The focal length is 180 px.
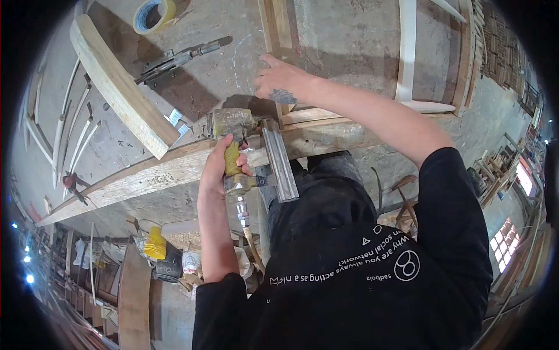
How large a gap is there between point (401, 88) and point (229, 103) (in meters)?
0.48

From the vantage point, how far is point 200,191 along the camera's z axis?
31.1 cm

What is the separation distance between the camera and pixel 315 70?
1.186 ft

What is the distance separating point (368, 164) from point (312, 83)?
1648 mm

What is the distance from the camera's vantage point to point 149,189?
46.7 cm

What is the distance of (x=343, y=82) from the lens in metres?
0.39

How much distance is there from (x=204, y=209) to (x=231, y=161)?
0.11 meters

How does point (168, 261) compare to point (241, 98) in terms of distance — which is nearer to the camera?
point (241, 98)

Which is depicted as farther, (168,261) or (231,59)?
(168,261)

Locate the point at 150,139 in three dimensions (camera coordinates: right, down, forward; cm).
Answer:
(-28.3, -9.2, 28.8)

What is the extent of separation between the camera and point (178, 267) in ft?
6.98

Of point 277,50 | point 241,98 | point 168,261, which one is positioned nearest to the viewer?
point 277,50

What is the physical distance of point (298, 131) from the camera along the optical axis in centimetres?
42.6

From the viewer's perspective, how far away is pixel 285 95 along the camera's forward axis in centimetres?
29.2

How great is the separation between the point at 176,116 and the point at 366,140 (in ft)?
1.76

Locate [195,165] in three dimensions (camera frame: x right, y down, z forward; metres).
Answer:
(-0.244, -0.049, 0.443)

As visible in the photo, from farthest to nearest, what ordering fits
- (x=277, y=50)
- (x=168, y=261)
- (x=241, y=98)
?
1. (x=168, y=261)
2. (x=241, y=98)
3. (x=277, y=50)

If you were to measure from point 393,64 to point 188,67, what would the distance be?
1.749ft

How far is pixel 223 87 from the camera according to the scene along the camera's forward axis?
35.7 centimetres

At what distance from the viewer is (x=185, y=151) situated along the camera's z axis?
420 mm

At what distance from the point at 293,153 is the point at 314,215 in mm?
183

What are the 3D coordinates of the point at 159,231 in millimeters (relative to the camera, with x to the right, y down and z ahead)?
(-1703, 641, 1915)
